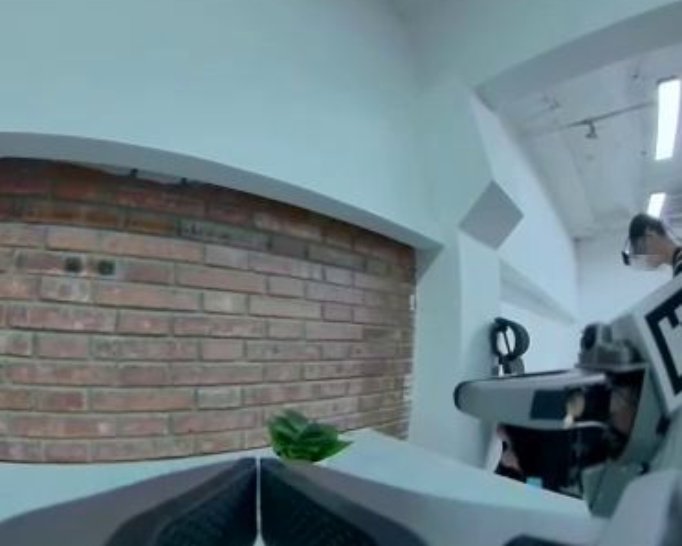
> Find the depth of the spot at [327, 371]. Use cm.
Estimated at 78.9 centimetres.
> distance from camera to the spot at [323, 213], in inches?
31.8 inches from the camera.
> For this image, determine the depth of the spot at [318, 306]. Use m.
It's about 0.802 metres away.
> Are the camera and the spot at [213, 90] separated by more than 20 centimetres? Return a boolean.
True
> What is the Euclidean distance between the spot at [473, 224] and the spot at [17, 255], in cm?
Best guess: 139.3 centimetres.
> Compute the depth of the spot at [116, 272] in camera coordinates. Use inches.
About 18.1 inches from the camera.
